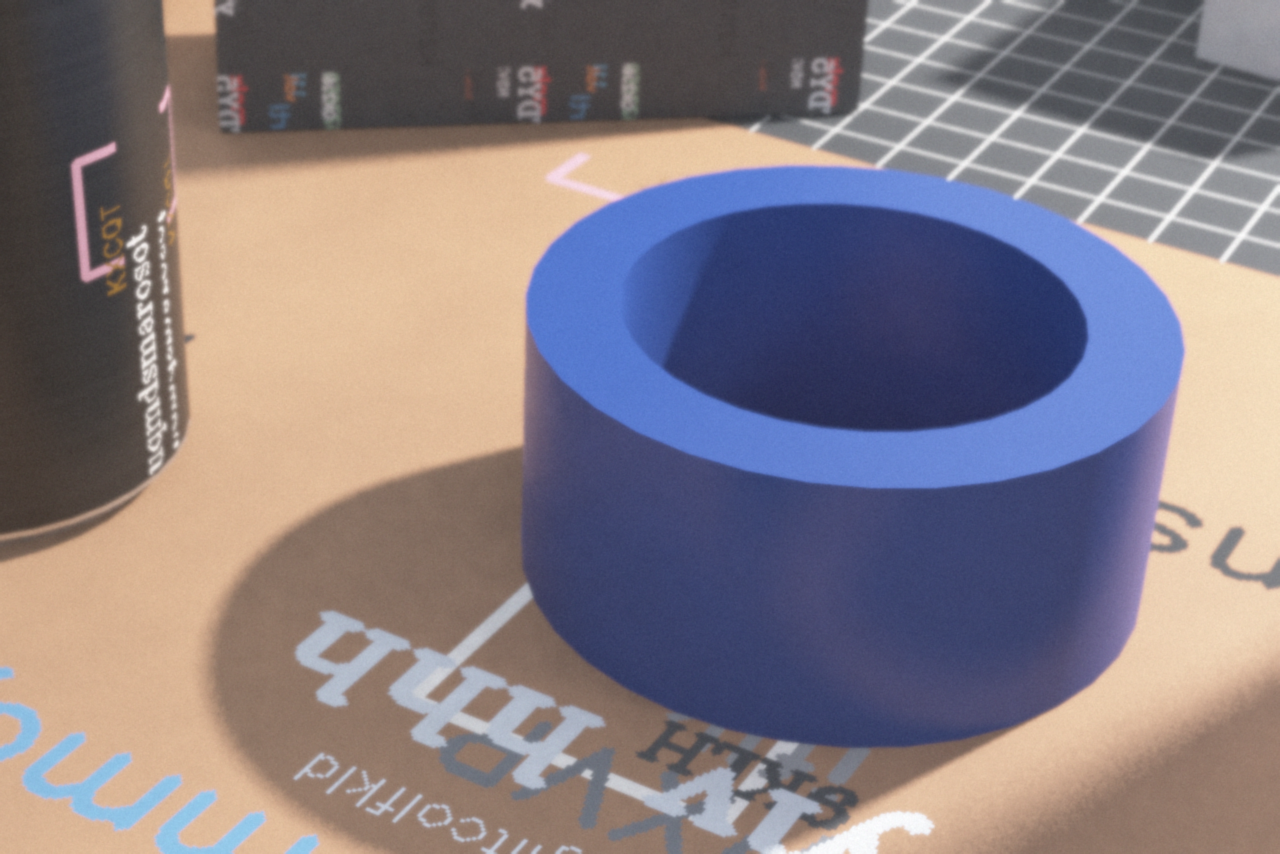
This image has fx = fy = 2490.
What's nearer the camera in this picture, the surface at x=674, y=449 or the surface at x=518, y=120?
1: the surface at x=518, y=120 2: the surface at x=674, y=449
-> 2
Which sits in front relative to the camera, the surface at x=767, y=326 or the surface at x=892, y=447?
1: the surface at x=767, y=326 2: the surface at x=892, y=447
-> 2
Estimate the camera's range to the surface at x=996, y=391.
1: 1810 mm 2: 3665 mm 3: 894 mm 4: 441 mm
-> 4
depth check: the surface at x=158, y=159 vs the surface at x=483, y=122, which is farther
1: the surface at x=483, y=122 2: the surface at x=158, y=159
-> 1
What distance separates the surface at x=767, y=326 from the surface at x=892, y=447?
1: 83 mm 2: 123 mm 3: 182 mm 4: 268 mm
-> 1
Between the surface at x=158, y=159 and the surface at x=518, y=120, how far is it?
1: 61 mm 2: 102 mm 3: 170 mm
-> 3
